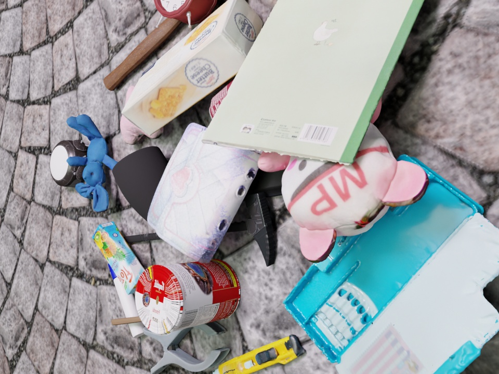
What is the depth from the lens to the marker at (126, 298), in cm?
80.3
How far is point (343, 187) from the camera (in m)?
0.457
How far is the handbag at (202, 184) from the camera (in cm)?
63.0
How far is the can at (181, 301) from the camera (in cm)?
64.0
